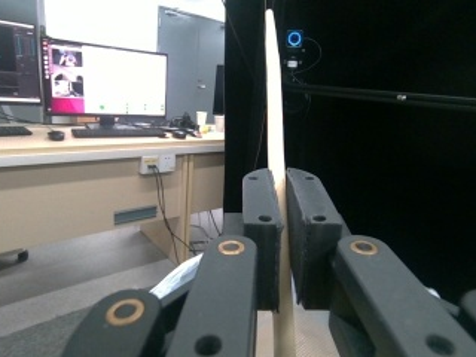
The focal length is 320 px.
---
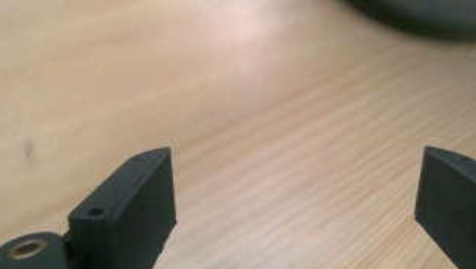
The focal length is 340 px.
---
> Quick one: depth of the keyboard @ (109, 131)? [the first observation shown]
Approximately 1.61 m.
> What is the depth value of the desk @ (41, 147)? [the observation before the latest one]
Approximately 1.26 m.
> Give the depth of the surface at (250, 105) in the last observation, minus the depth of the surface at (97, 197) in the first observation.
-1.23 m.
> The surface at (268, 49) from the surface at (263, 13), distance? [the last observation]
Approximately 0.04 m.
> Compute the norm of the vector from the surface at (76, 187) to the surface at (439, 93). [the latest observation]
Approximately 0.23 m.
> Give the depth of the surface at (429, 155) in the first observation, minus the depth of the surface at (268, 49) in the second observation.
0.80 m.
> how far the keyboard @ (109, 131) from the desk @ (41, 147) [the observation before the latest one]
Approximately 0.38 m.
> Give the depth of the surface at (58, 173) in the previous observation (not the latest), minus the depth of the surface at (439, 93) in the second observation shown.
1.09 m.
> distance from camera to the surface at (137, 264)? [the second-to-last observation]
Approximately 1.84 m.
